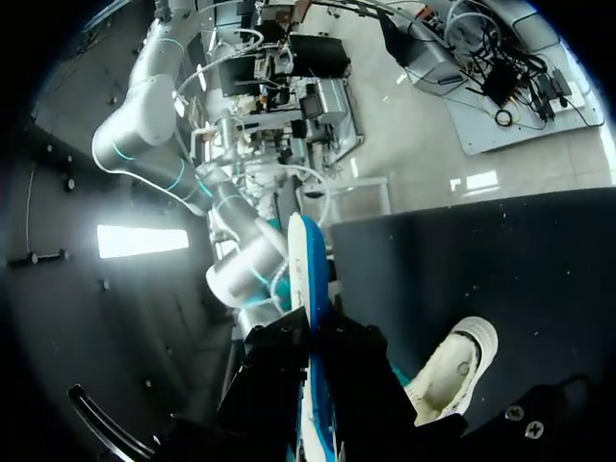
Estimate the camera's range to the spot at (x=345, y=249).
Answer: 61.1 centimeters from the camera.
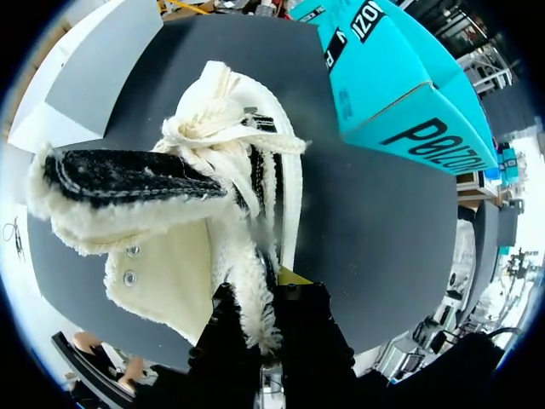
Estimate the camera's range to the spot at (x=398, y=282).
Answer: 23.8 centimeters from the camera.
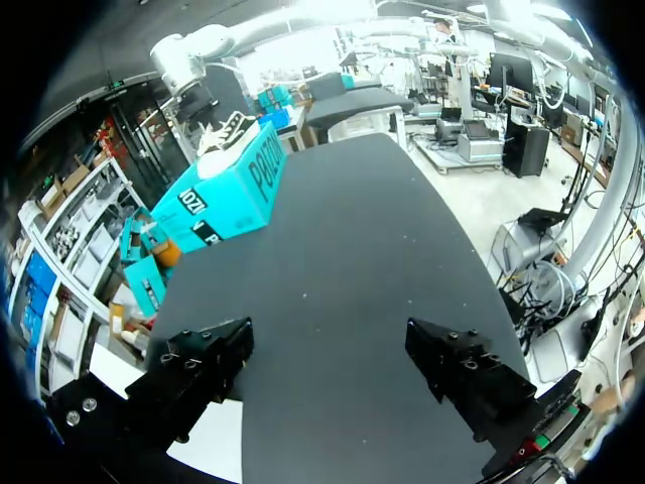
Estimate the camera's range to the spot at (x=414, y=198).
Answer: 40.1 centimeters from the camera.
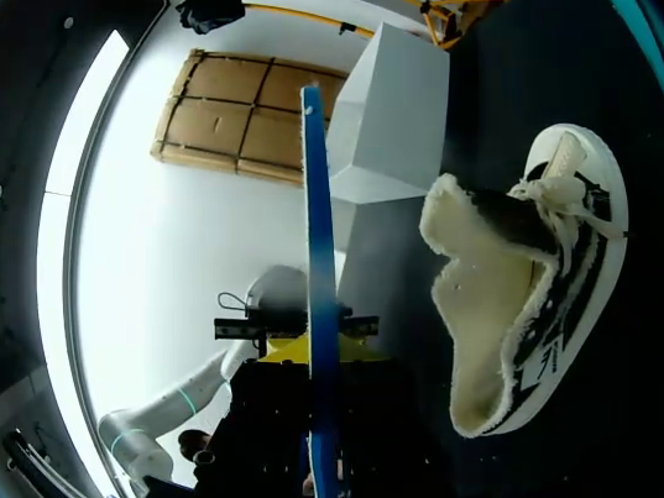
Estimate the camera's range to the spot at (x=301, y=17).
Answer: 140.7 centimeters from the camera.
